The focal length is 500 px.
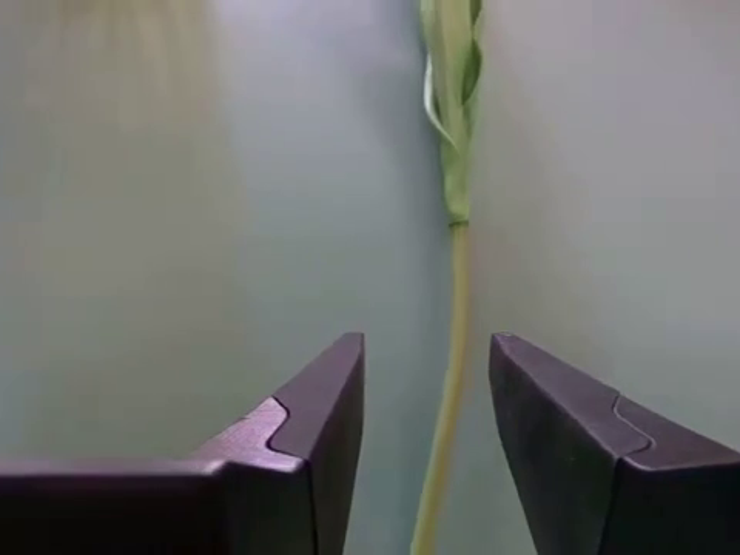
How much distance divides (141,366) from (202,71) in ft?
0.296

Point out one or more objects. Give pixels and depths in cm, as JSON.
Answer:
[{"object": "thin green stem", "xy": [460, 309], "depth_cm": 13.9}]

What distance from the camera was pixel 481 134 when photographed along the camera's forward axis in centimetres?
15.6

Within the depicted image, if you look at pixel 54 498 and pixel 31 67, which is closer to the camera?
pixel 54 498

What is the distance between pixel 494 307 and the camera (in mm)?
140

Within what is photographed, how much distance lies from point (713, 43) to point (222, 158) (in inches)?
6.96

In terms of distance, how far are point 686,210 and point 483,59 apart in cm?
8.2

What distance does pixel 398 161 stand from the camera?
5.95 inches

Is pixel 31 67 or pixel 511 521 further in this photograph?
pixel 31 67

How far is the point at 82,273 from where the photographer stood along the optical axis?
135 mm

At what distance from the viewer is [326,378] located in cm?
8.1

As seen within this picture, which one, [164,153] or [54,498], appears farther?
[164,153]

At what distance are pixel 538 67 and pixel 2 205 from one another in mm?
168

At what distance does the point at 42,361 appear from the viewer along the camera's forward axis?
128 mm

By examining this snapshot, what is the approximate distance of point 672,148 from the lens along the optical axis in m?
0.160

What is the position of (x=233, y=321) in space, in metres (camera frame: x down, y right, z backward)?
(0.012, -0.036, -0.134)

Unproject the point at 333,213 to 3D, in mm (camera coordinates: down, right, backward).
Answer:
(-18, -10, -145)

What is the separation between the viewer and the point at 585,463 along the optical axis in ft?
0.215
